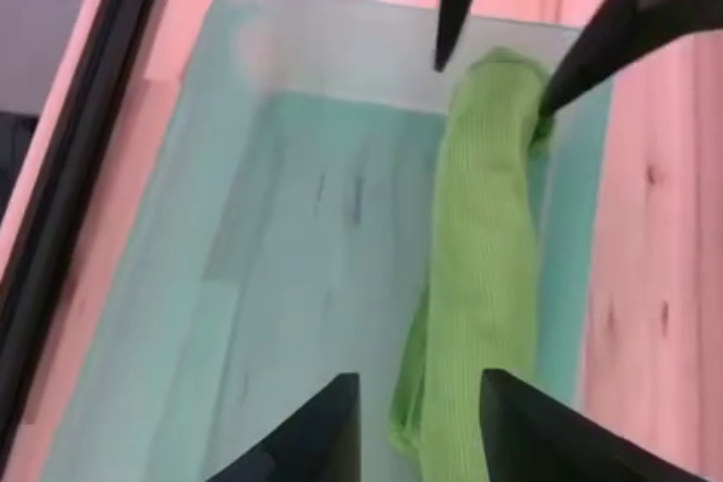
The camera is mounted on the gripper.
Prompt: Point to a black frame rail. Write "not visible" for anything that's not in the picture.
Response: column 66, row 225

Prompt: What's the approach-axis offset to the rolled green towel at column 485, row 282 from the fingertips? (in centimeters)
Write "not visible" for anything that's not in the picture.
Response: 12.8 centimetres.

